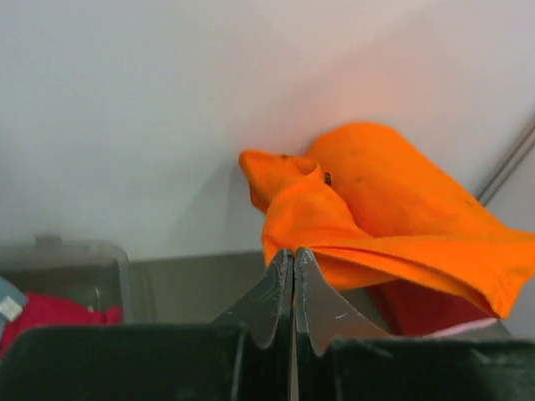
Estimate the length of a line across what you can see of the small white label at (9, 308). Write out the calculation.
Physical size ~ 3.1 cm
Endpoints: (0, 300), (18, 316)
Apparent size = sqrt((18 - 0)**2 + (316 - 300)**2) = 24 px
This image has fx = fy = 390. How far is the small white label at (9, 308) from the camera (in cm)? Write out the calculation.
Depth = focal length * physical size / apparent size = 390 * 3.1 / 24 = 50.4 cm
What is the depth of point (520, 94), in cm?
76.1
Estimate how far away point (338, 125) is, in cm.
65.1
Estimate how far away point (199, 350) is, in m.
0.033
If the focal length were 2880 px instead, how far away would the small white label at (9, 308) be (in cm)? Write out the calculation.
Depth = focal length * physical size / apparent size = 2880 * 3.1 / 24 = 372.0 cm
